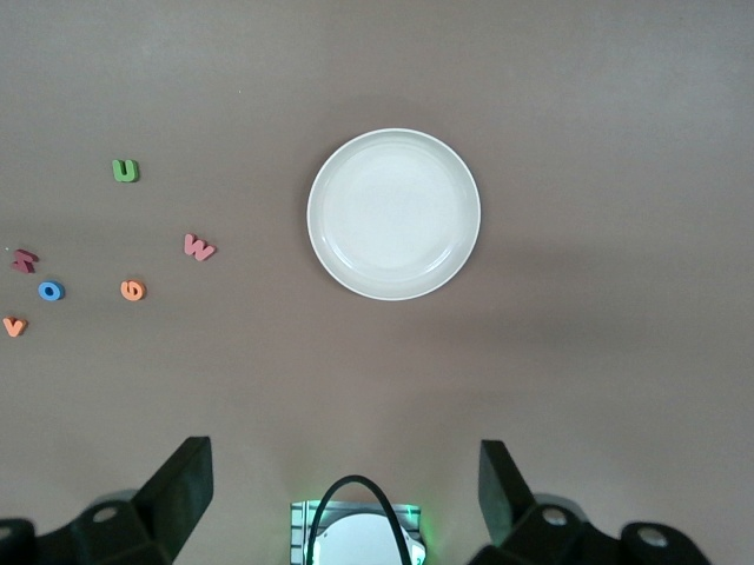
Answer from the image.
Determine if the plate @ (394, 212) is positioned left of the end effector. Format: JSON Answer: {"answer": false}
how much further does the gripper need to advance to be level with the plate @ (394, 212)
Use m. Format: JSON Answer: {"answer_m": 0.390}
